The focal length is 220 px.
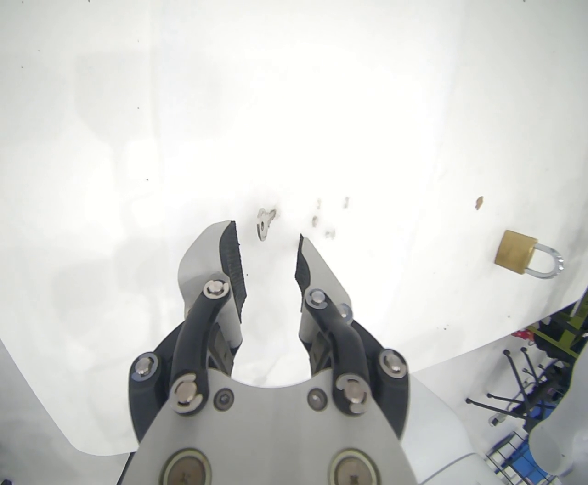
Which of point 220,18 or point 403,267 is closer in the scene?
point 220,18

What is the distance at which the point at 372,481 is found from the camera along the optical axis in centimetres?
4.3

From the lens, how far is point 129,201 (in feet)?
0.412

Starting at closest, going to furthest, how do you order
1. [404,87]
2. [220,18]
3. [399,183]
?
[220,18]
[404,87]
[399,183]

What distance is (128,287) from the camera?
14.3 cm

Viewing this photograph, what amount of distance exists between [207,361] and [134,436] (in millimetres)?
229

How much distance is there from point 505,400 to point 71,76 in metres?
3.970

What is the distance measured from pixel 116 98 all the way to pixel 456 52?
0.773 feet

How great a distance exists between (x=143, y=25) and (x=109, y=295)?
155 mm

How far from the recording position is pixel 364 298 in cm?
21.6

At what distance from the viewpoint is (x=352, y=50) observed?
13.1cm

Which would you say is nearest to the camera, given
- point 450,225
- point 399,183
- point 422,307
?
point 399,183

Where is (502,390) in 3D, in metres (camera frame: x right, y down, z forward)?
(2.707, 1.751, 2.375)

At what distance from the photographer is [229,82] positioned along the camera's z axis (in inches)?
4.69

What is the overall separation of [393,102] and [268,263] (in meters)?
0.148

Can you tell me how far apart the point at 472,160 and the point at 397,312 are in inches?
6.64

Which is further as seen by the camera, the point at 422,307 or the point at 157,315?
the point at 422,307

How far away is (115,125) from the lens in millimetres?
111

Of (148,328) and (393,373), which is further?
(148,328)

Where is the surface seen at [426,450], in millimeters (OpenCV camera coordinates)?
(222, 306, 298)

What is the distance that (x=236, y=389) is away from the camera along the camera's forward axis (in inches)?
2.37

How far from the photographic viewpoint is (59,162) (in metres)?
0.108

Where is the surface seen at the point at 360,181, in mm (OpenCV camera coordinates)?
(63, -49, 167)
